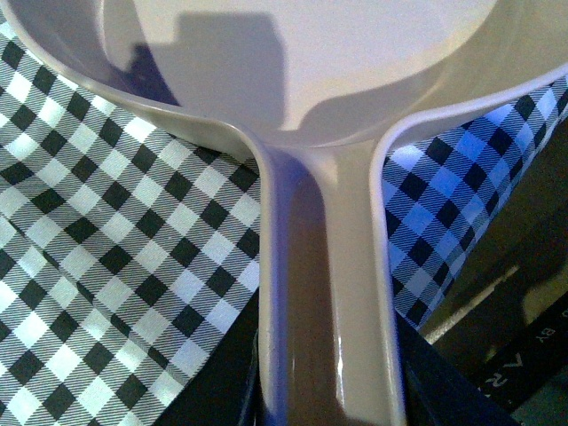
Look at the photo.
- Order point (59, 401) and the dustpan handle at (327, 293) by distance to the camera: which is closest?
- The dustpan handle at (327, 293)
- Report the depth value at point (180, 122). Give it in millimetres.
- Approximately 93 millimetres
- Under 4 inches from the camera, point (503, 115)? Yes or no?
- No
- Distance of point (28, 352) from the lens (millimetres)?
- Approximately 148 millimetres
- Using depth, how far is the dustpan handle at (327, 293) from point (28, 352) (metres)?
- Approximately 0.138 metres
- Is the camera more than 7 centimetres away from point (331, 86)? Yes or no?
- Yes
